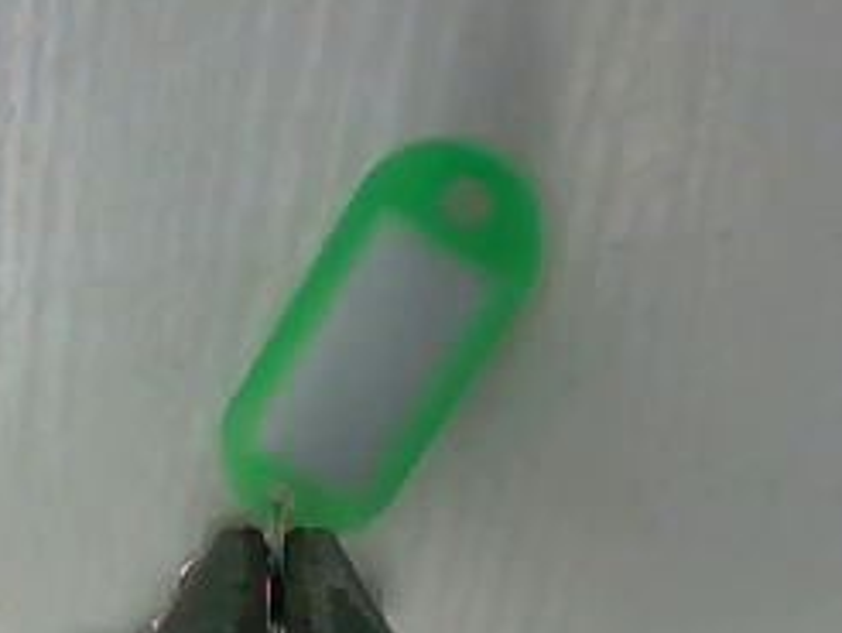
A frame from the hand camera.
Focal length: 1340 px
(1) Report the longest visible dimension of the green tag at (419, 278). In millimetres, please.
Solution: It's 49 millimetres long.
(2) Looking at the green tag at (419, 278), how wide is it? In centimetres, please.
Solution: I'd say 2.2 centimetres.
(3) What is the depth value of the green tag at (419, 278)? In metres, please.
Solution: Estimated at 0.151 metres.
